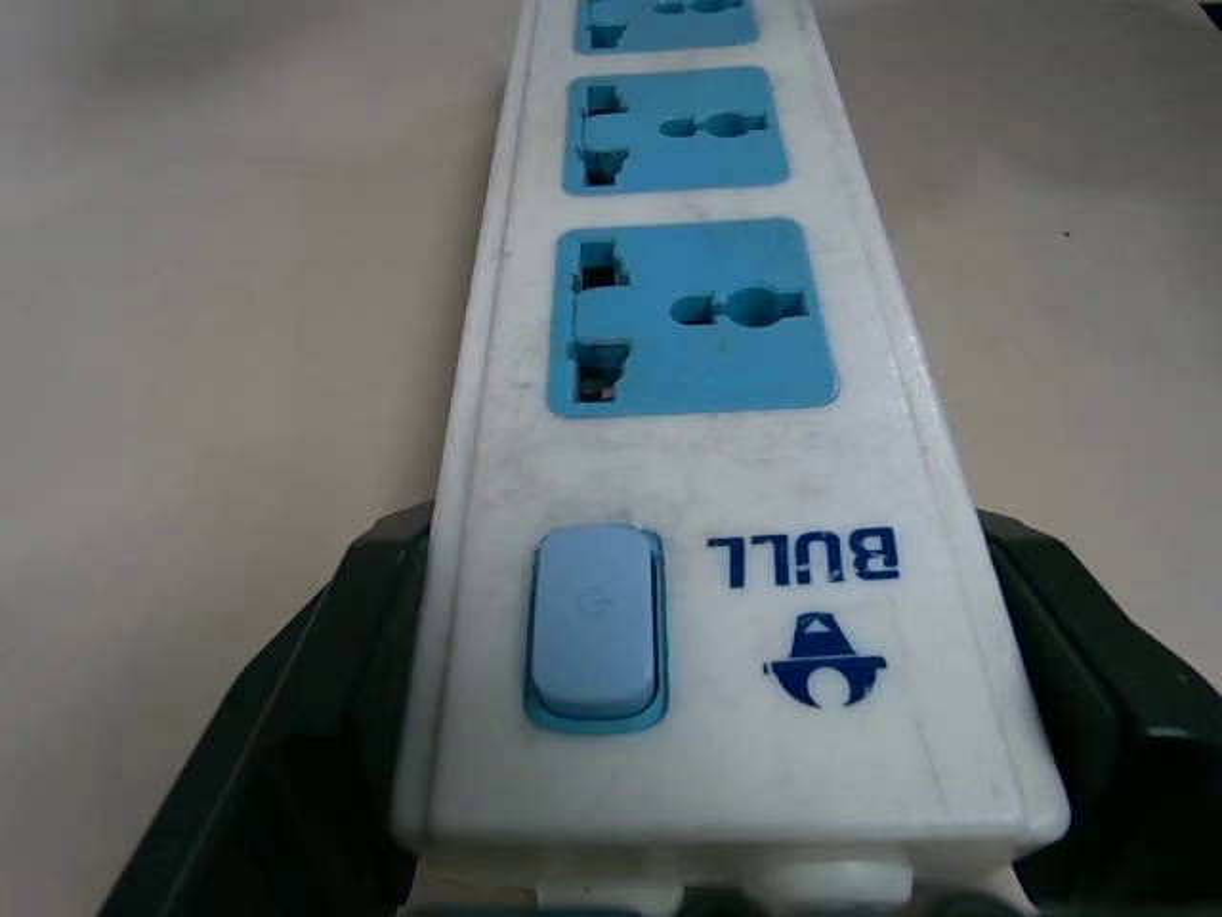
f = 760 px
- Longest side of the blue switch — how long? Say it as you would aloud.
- two centimetres
